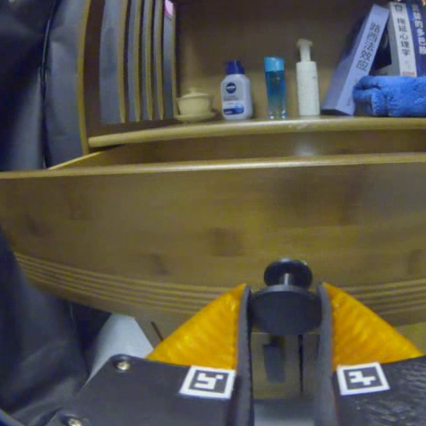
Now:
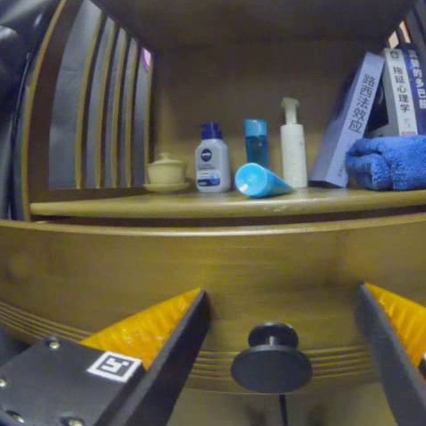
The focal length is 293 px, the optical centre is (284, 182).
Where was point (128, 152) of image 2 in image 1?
[160, 89]
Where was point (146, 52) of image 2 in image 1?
[168, 3]
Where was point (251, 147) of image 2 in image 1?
[270, 80]
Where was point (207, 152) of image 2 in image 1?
[231, 85]
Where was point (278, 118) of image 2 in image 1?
[294, 56]
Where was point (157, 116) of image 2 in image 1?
[182, 56]
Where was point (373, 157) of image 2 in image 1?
[373, 91]
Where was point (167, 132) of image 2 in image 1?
[193, 69]
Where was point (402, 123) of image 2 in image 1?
[403, 65]
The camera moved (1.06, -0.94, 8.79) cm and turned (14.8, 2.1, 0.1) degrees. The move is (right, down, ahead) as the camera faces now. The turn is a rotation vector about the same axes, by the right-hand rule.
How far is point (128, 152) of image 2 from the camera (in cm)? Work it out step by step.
Same point in image 1: (160, 89)
Lens distortion: too large to triangulate
Depth by eye ≈ 49.7 cm
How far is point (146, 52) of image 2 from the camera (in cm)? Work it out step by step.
Same point in image 1: (168, 3)
Lens distortion: too large to triangulate
Depth by eye ≈ 54.0 cm
